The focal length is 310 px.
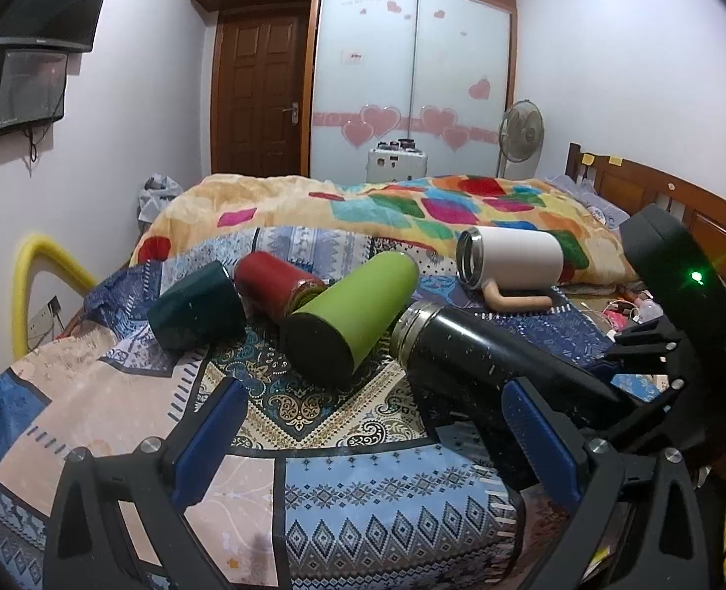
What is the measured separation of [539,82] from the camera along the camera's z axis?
1.499m

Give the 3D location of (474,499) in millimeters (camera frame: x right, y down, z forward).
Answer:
(65, 122, 146)

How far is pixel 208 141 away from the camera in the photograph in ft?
7.493

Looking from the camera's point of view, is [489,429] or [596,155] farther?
[596,155]

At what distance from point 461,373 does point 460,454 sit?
0.190ft

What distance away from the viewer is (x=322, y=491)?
154 mm

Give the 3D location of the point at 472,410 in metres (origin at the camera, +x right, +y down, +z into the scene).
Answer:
(0.070, 0.075, 0.181)

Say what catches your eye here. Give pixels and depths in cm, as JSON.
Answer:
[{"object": "patterned bed cover", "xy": [324, 510], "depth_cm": 14.4}]

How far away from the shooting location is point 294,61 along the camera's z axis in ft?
6.714

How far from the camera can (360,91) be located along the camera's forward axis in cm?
179.5

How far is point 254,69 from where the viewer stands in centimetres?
203.5

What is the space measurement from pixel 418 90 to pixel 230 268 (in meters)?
2.005

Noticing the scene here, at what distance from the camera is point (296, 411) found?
21.1cm

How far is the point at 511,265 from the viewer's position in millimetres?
346

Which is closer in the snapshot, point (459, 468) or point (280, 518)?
point (280, 518)

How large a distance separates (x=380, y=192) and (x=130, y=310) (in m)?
0.717

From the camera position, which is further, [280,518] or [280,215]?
[280,215]

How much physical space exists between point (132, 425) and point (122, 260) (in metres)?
1.592
